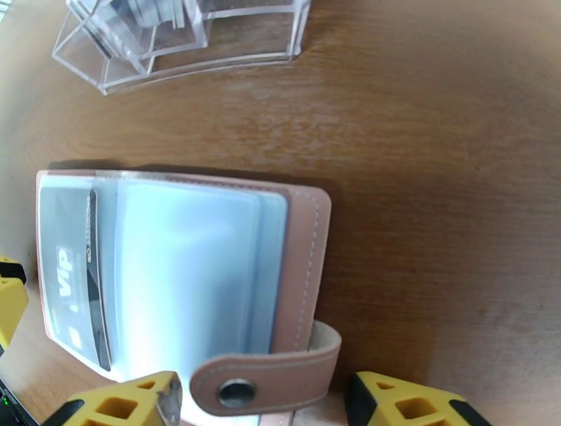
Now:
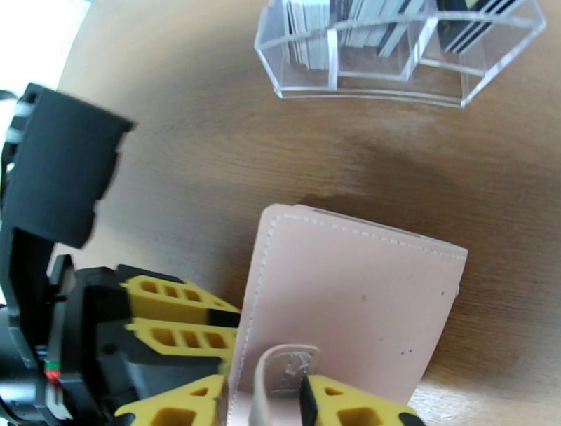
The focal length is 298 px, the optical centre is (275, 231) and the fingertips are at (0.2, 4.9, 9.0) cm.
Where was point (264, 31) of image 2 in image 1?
[59, 34]
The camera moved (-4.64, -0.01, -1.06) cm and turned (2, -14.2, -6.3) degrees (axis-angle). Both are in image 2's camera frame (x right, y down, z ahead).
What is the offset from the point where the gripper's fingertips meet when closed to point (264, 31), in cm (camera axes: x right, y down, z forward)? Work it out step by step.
In image 1: (59, 34)
Lens distortion: too large to triangulate
Depth ≈ 9.1 cm
Right of the camera ≈ -0.4 cm
Down from the camera ≈ -7.4 cm
From the fingertips = (right, down, depth) - fingertips = (-0.4, -7.4, 9.1) - (0.2, 4.9, 9.0) = (-0.6, -12.3, 0.1) cm
Between the fingers? no
